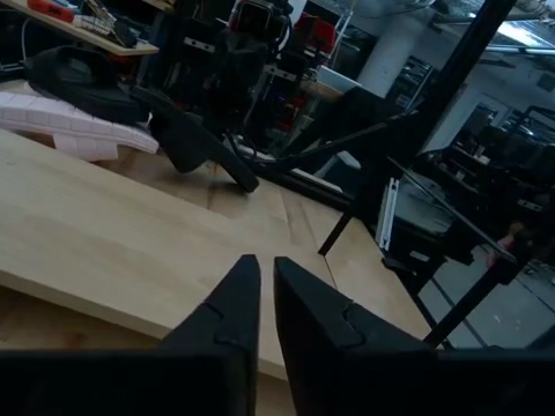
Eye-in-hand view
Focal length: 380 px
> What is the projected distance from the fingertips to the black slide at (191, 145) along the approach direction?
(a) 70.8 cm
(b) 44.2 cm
(b) 44.2 cm
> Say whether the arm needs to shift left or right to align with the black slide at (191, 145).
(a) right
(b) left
(b) left
